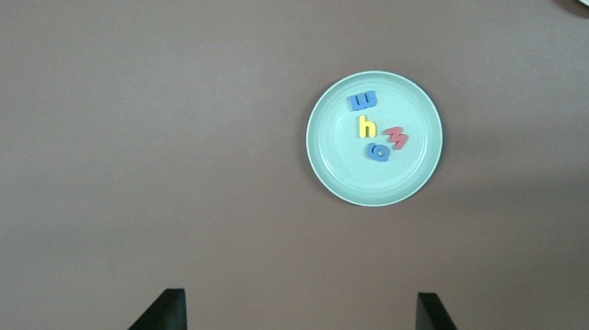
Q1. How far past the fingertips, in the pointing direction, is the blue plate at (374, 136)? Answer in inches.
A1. 17.2 inches

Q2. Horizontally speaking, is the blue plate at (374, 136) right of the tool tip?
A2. yes

